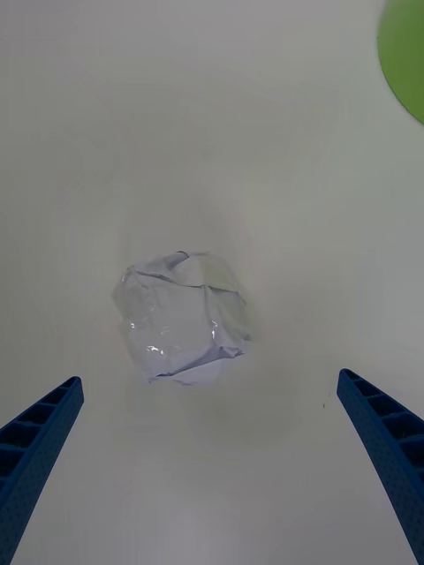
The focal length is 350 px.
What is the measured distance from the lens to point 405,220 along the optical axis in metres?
0.253

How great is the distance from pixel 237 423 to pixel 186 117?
0.704 ft

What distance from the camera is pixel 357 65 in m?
0.262

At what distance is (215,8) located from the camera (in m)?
0.256

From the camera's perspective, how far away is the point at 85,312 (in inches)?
8.99

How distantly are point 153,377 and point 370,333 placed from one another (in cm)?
15.7

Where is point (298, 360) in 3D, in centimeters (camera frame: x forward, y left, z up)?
(23.7, -6.1, -5.2)

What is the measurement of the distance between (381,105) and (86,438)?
1.041ft

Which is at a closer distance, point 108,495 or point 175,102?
point 108,495

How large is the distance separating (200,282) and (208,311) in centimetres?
1.5

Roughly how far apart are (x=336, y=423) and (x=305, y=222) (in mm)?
140

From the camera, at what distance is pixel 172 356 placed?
170 mm

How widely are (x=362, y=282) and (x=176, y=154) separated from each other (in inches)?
6.31

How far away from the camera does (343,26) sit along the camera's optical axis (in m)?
0.264

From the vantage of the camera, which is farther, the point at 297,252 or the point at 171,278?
the point at 297,252

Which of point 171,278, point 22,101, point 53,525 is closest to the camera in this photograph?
point 171,278

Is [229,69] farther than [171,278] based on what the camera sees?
Yes

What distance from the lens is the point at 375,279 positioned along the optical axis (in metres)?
0.247

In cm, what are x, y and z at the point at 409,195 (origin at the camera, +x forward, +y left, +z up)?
(25.5, -14.9, 6.7)

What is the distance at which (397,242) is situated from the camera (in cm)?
25.1

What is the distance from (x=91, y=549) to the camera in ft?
0.707

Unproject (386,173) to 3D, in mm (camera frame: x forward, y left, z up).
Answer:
(256, -132, 83)

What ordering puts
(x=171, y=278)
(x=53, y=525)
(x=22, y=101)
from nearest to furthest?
(x=171, y=278) → (x=53, y=525) → (x=22, y=101)
